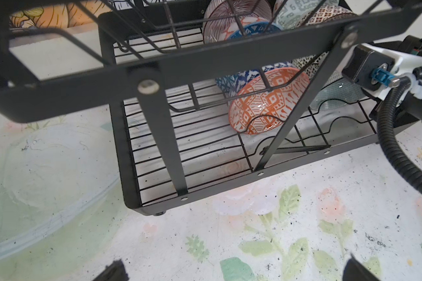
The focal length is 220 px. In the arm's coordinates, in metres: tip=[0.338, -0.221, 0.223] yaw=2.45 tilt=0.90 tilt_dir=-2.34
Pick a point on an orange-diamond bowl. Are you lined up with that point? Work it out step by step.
Orange-diamond bowl: at (266, 103)
Where the gripper would land if lowered straight down: (218, 263)
Offset right in the picture: about 0.070 m
Offset up in the picture: about 0.215 m
Picture right, in the arm's axes = (cos(yaw), sin(yaw)) = (cos(2.45), sin(2.45)) = (-0.770, 0.638)
Picture up, in the arm's axes = (-sin(yaw), cos(yaw)) = (-0.638, -0.770)
Move = offset right * picture right + offset up * picture up = 0.070 * (-0.770, 0.638) + 0.215 * (-0.638, -0.770) = (-0.191, -0.121) m
New position = tip + move = (0.338, -0.221) + (-0.191, -0.121) = (0.147, -0.342) m
Length of the move = sqrt((-0.191)^2 + (-0.121)^2) = 0.226 m
Lined up (within 0.02 m)? 0.226 >= 0.02, so no
